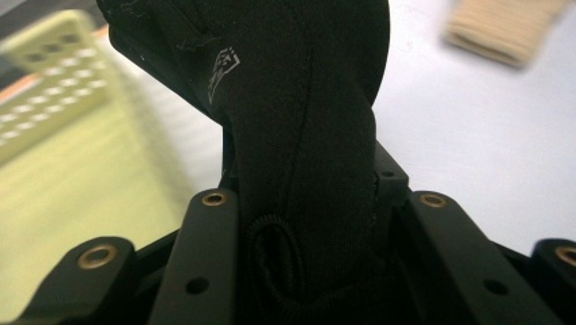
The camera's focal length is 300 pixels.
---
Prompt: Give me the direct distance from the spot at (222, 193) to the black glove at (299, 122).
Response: 29 mm.

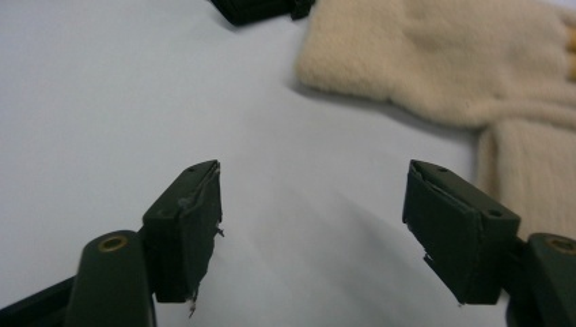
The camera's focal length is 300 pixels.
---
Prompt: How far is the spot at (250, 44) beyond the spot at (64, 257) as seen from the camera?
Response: 63 mm.

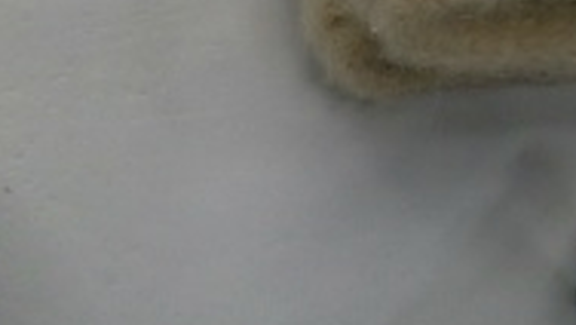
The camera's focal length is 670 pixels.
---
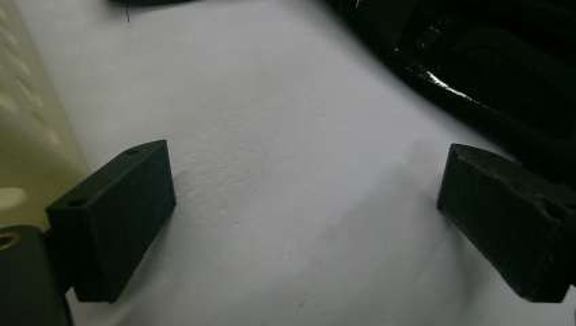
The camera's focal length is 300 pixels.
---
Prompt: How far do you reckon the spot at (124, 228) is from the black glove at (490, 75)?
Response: 132 mm.

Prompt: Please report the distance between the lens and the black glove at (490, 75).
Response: 111 mm.

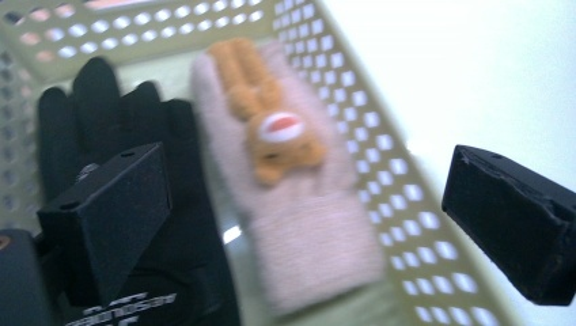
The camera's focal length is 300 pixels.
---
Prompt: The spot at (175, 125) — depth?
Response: 192 mm.

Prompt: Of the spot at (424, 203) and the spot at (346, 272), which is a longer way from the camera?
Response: The spot at (346, 272).

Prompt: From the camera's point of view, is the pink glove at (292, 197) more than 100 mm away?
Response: Yes.

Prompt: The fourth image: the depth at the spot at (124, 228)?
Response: 65 mm.

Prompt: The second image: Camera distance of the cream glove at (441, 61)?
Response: 146 mm.

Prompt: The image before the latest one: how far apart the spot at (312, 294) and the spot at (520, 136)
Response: 93 mm.

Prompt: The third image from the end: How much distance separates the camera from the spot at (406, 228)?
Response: 104 mm.

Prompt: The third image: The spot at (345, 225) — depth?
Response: 103 mm.

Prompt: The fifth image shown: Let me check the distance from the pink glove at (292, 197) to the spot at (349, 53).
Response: 94 mm.

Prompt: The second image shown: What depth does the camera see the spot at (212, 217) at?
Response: 87 mm.

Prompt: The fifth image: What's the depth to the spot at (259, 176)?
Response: 176 mm.

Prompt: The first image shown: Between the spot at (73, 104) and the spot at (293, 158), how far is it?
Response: 280 mm.

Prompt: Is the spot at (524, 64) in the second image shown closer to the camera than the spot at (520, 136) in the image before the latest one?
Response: No.

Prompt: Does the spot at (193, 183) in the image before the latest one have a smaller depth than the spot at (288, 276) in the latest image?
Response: Yes.

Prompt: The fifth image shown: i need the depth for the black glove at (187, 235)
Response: 161 mm.

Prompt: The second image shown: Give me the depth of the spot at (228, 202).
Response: 130 mm.

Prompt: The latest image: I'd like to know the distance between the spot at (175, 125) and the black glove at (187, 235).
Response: 73 mm.

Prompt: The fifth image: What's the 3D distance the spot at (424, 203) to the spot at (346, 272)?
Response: 64 mm.

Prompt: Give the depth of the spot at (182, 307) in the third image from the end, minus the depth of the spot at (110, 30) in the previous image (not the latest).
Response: -34 mm.

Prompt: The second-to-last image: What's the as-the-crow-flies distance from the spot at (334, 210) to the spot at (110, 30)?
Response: 122 mm.

